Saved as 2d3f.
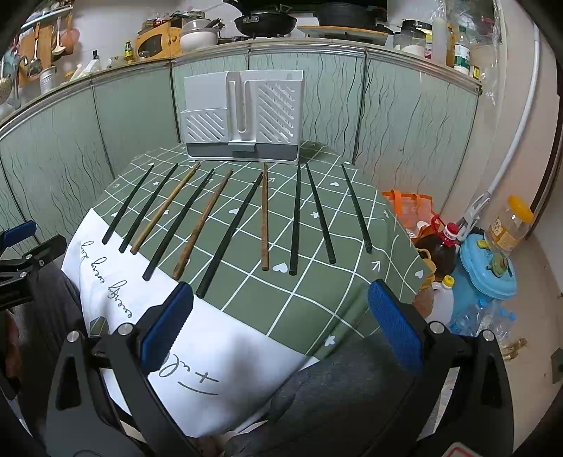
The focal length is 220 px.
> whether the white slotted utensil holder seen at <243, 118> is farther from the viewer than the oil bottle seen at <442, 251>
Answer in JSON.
{"estimate": false}
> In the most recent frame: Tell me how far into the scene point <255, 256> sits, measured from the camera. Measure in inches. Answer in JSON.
{"estimate_in": 9.4}
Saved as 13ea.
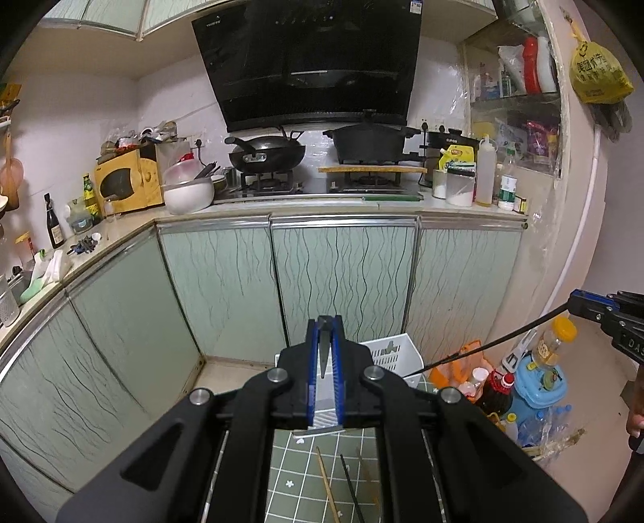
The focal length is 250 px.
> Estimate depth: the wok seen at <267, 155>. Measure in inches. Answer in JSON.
{"estimate_in": 32.0}
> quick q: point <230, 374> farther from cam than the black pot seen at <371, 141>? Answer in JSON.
{"estimate": true}
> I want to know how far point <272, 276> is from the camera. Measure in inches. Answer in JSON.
{"estimate_in": 32.4}
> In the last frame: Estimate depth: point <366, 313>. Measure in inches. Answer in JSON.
{"estimate_in": 34.3}
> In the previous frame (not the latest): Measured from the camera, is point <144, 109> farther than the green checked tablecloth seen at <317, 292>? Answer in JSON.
{"estimate": true}
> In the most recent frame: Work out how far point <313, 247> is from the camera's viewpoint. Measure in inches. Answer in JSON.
{"estimate_in": 30.2}
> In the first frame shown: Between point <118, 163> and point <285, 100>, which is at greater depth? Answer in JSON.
{"estimate": "point <118, 163>"}
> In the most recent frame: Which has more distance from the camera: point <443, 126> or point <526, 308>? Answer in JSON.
{"estimate": "point <443, 126>"}
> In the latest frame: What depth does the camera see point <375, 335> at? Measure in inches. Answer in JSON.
{"estimate_in": 36.3}
